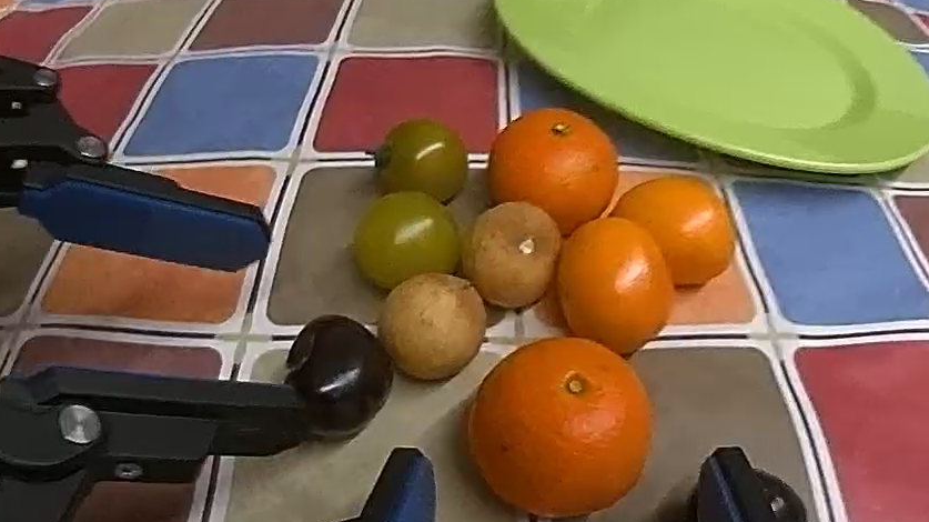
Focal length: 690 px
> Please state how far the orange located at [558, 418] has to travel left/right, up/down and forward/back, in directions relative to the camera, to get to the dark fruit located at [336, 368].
Left by 2.0 inches, up by 0.3 inches and forward by 0.4 inches
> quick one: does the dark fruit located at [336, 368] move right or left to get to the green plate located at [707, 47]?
Right
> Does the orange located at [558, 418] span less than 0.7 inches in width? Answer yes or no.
No
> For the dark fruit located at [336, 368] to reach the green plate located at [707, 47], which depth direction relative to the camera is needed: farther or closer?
Farther
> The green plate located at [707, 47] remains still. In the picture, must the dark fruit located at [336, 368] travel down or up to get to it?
Up
